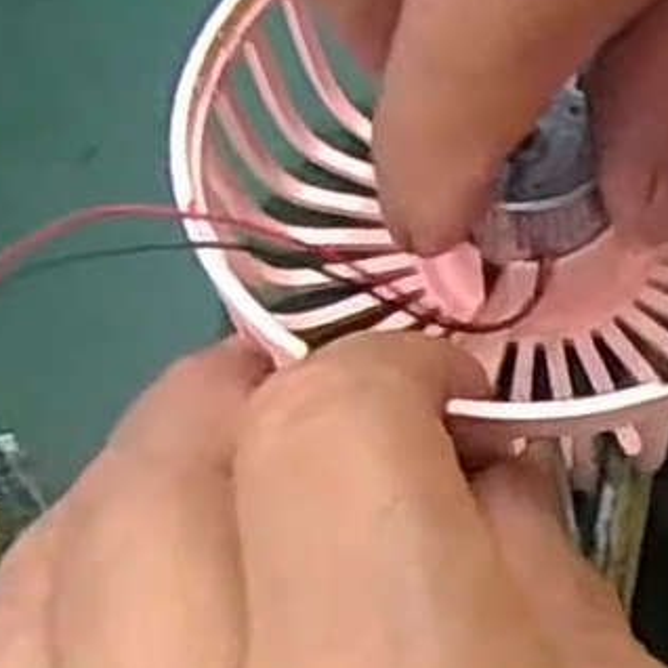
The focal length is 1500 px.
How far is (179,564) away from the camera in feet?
0.499

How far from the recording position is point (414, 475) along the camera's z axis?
14.0 centimetres

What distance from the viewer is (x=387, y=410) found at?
0.145 m

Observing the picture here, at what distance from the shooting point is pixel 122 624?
148 millimetres

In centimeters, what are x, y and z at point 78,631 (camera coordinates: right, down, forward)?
(-2.4, 2.8, 15.0)

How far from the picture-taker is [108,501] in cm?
15.9

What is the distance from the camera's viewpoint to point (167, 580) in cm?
15.0

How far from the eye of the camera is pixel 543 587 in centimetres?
16.2

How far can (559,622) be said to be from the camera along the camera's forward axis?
159 millimetres

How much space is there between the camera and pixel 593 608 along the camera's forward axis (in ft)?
0.534
